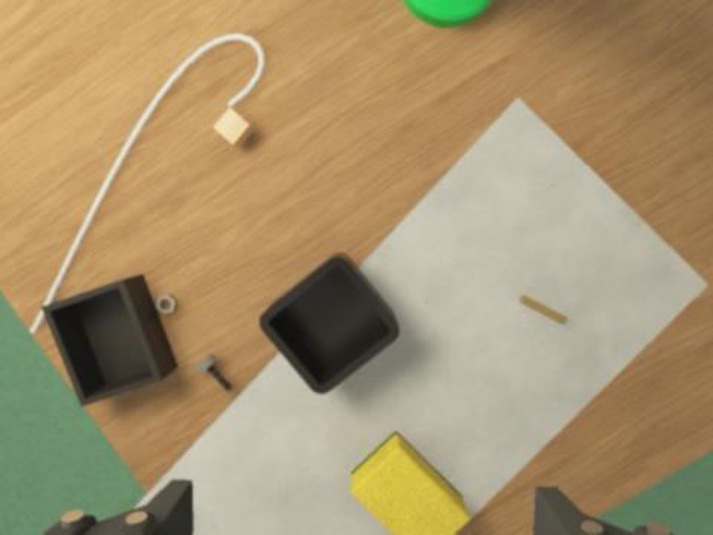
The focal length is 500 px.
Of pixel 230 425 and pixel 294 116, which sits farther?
pixel 230 425

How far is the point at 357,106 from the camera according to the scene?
451 mm

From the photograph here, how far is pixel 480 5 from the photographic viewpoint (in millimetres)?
421

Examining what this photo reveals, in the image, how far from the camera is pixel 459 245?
463 mm

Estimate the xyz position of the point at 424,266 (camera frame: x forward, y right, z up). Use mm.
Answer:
(465, 62, 1)

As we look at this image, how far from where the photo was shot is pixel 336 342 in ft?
1.54

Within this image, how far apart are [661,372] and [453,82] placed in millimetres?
332

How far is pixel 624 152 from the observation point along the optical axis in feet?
1.49

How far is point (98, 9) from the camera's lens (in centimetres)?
44.4

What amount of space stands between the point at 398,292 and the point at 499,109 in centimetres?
18.7

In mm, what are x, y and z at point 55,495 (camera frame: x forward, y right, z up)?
(1238, -739, -561)

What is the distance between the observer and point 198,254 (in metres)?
0.47

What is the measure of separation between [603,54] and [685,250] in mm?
192

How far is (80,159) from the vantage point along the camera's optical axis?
0.46m

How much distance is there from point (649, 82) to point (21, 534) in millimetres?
1586
